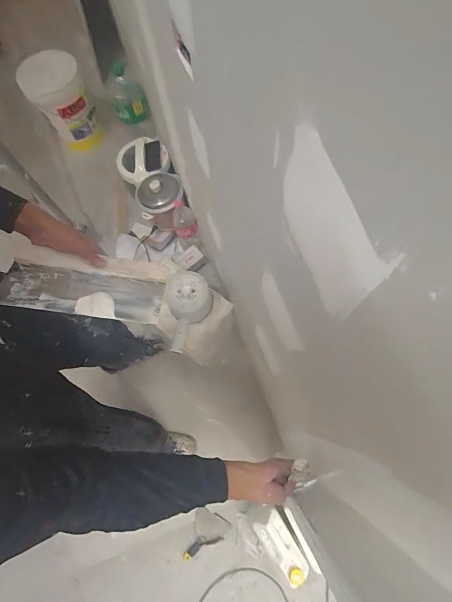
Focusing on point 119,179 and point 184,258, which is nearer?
point 184,258

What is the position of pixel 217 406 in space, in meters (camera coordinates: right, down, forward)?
(-0.035, 0.453, 1.355)

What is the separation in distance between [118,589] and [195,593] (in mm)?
279

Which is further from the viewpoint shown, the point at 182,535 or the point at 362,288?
the point at 182,535

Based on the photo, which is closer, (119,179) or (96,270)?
(96,270)

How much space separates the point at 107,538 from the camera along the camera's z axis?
46.72 inches

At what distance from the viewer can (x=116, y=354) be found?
3.595 feet

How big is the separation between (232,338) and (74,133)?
1432 millimetres

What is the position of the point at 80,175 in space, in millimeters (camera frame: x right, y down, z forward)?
(-819, -703, 1764)

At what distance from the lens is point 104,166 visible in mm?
1776

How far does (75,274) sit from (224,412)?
1003mm

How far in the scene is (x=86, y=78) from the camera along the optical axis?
6.313 feet

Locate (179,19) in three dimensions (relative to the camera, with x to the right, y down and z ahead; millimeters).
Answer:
(-66, -397, 442)

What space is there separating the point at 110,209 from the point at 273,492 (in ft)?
5.412

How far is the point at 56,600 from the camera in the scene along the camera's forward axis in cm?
112.7

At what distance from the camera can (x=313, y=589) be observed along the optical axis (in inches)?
43.83

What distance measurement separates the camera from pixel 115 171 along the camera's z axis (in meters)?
1.799

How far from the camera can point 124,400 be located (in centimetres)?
131.9

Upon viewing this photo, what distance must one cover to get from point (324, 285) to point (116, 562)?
1.393m

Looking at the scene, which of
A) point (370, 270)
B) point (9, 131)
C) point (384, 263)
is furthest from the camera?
point (9, 131)

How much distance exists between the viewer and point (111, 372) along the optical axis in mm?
1358

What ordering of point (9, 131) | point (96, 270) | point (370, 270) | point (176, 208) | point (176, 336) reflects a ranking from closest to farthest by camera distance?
point (370, 270), point (96, 270), point (176, 336), point (176, 208), point (9, 131)

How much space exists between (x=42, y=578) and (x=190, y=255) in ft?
4.495
